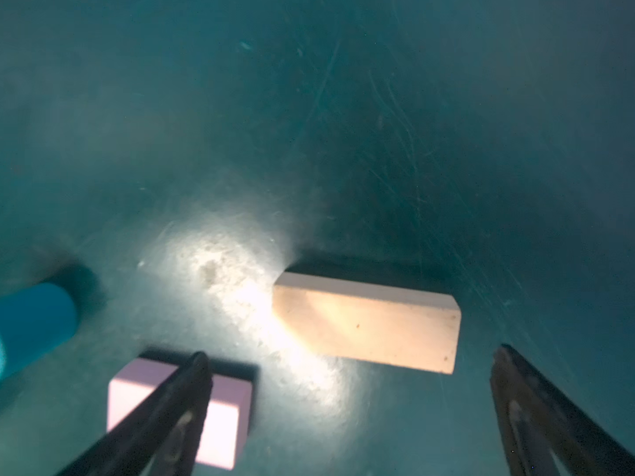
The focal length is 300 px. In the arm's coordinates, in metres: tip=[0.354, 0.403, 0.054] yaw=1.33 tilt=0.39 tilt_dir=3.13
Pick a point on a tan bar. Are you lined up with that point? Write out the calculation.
Tan bar: at (366, 326)
Spot straight below the gripper: (347, 326)
Gap right in the image ≈ 0.007 m
Gap up in the image ≈ 0.000 m
Image right, in the arm's axes = (cos(yaw), sin(yaw)) = (cos(1.33), sin(1.33)) = (0.238, 0.971)
Image up, in the arm's axes = (-sin(yaw), cos(yaw)) = (-0.971, 0.238)
Move = gap right × image right + gap up × image up = 0.007 × (0.238, 0.971) + 0.000 × (-0.971, 0.238) = (0.002, 0.007) m
Target = tip + move = (0.354, 0.403) + (0.002, 0.007) = (0.356, 0.410) m
Length of the move = √(0.002² + 0.007²) = 0.007 m
Lined up (within 0.02 m)? 0.007 < 0.02, so yes
